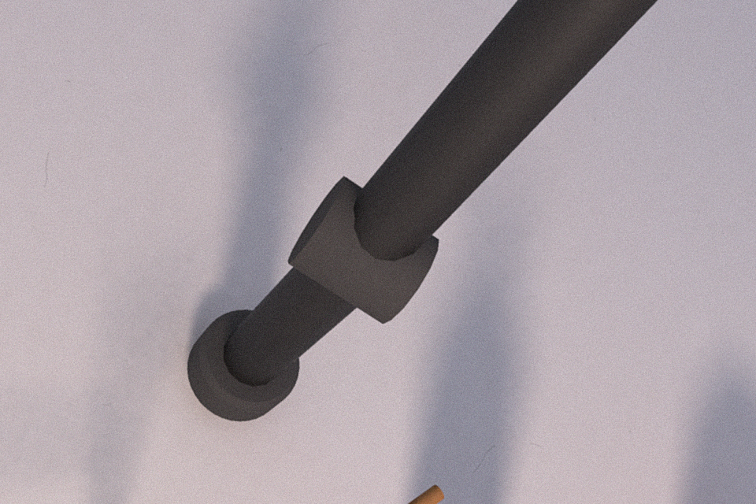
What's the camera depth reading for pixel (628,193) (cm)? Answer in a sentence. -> I'd estimate 89.6 centimetres.
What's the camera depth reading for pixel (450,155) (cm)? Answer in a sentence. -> I'd estimate 37.7 centimetres.
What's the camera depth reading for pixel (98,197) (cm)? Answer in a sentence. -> I'd estimate 61.3 centimetres.
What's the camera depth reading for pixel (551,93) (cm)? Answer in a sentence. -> I'd estimate 34.9 centimetres.
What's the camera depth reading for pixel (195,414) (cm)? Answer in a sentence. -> I'd estimate 57.7 centimetres.
